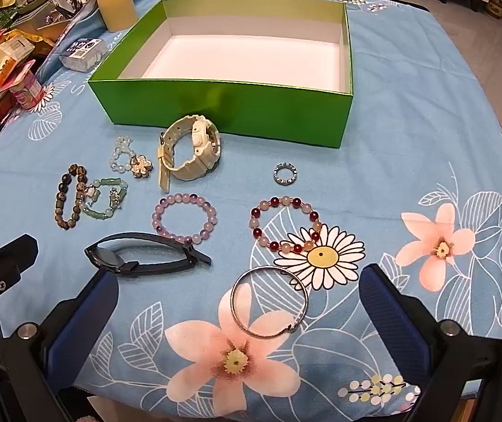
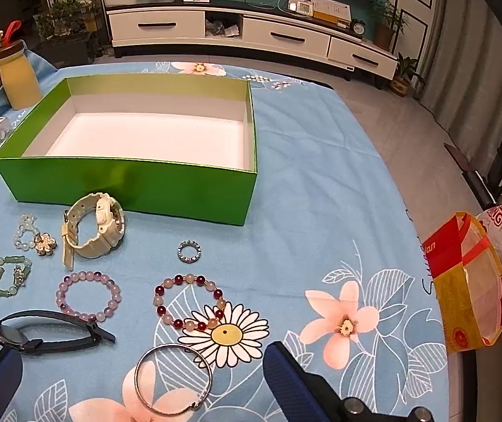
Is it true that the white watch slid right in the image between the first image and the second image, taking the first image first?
No.

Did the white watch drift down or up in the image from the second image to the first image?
Up.

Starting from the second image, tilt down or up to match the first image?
Down.

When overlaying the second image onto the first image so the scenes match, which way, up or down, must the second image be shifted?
Up.

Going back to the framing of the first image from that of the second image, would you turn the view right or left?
Left.

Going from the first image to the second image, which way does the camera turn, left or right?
Right.

